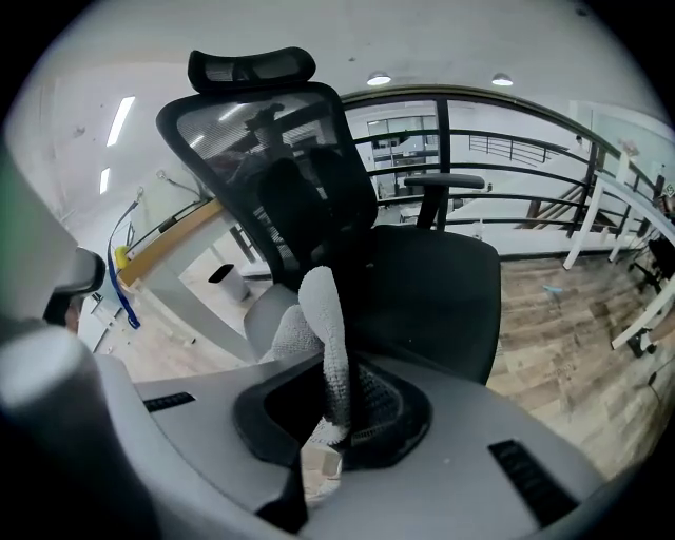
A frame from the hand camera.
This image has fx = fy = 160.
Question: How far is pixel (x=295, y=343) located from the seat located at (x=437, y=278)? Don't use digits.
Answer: Thirty-eight centimetres.

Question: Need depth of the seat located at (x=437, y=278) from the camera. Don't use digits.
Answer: Thirty-six centimetres.

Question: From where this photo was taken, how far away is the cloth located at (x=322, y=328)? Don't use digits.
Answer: Ten centimetres.

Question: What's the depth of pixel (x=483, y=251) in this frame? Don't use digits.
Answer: Thirty-seven centimetres.

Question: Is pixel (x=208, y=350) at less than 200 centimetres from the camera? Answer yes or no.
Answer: Yes.

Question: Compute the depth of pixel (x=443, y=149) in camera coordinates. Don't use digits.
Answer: Sixty centimetres.

